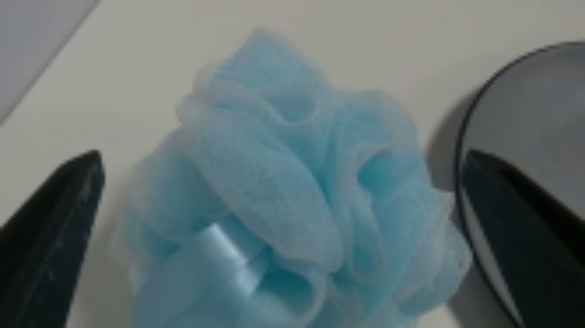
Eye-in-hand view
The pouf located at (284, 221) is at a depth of 14.0 cm.
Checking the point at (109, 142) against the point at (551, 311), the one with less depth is the point at (551, 311).
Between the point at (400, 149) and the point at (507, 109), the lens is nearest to the point at (400, 149).
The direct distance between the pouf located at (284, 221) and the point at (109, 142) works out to 17.8 cm.
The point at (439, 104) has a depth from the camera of 31.6 cm.
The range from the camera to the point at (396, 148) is 17.1 cm.
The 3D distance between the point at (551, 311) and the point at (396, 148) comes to 8.6 cm.
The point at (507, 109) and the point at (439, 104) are 3.9 cm apart.
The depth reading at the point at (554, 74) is 31.6 cm.
